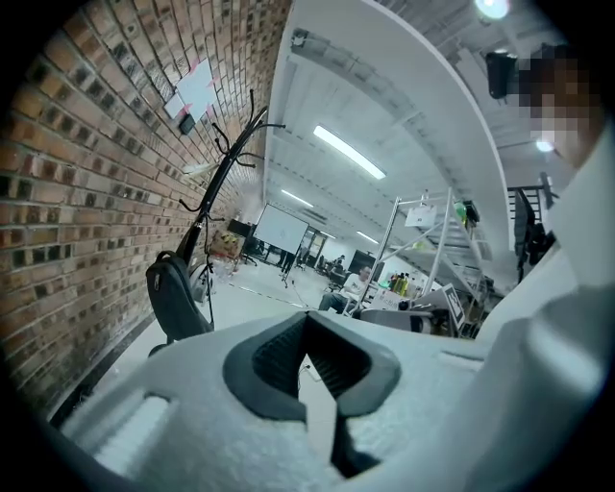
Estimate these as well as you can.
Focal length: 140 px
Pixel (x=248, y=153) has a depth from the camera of 0.70 metres.
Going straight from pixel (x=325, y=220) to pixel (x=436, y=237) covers 3.16 metres.
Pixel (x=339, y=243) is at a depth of 4.59 metres.
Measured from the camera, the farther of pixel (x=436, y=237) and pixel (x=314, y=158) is pixel (x=314, y=158).
